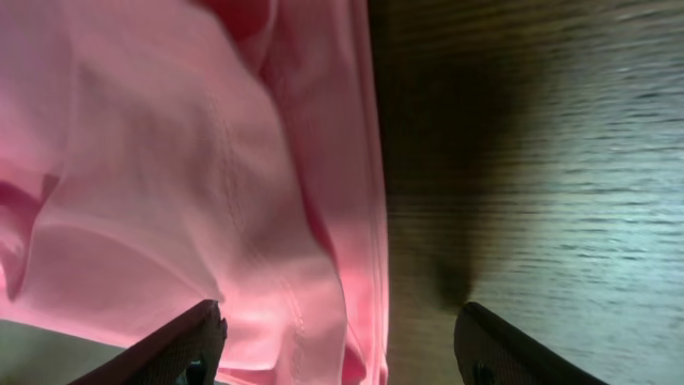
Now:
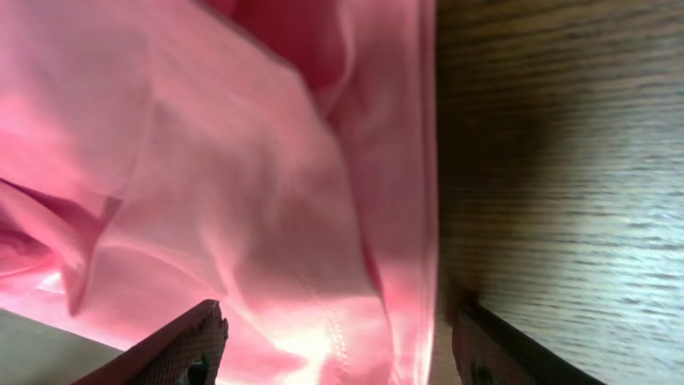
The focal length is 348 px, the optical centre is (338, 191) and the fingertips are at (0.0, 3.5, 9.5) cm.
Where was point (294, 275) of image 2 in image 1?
[242, 241]
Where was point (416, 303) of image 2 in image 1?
[368, 262]
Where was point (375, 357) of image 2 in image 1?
[330, 319]
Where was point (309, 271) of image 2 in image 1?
[254, 235]
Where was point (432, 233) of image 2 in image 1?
[378, 190]
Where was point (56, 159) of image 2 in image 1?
out of view
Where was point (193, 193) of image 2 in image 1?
[132, 162]
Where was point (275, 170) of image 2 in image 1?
[211, 131]
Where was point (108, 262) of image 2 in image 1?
[47, 242]
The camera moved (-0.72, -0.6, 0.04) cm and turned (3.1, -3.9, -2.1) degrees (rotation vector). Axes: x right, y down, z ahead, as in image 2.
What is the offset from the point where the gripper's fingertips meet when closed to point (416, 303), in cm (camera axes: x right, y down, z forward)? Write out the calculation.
Same point in image 1: (368, 262)
Lens distortion: small
With the camera's turn undone = (368, 262) rotated by (-3.1, 3.9, 2.1) degrees = (390, 284)
Disparity in x = 390 - 416 = -26 px
Pixels from centre = 390 - 338 = 52 px
Depth = (focal length × move right - pixels from centre × move ahead) / disparity = (348 × (-0.72) - 52 × 0.04) / (-26) = (-250.56 - 2.08) / (-26) = -252.64 / (-26) = 9.7 cm
Right of the camera = (x - centre x) × depth / focal length = (416 - 338) × 9.7 / 348 = 2.2 cm
Down from the camera = (y - centre y) × depth / focal length = (303 - 191) × 9.7 / 348 = 3.1 cm
Offset = (right, down, depth) - fingertips = (2.2, 3.1, 9.7) - (0.0, 3.5, 9.5) = (2.2, -0.4, 0.2) cm
Between the fingers? maybe
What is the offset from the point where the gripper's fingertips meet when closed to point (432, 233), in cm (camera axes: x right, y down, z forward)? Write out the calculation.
Same point in image 1: (378, 190)
Lens distortion: small
With the camera's turn undone = (378, 190) rotated by (-3.1, 3.9, 2.1) degrees = (402, 211)
Disparity in x = 402 - 432 = -30 px
Pixels from centre = 402 - 338 = 64 px
Depth = (focal length × move right - pixels from centre × move ahead) / disparity = (348 × (-0.72) - 64 × 0.04) / (-30) = (-250.56 - 2.56) / (-30) = -253.12 / (-30) = 8.4 cm
Right of the camera = (x - centre x) × depth / focal length = (432 - 338) × 8.4 / 348 = 2.3 cm
Down from the camera = (y - centre y) × depth / focal length = (233 - 191) × 8.4 / 348 = 1.0 cm
Offset = (right, down, depth) - fingertips = (2.3, 1.0, 8.4) - (0.0, 3.5, 9.5) = (2.3, -2.5, -1.1) cm
Between the fingers? no
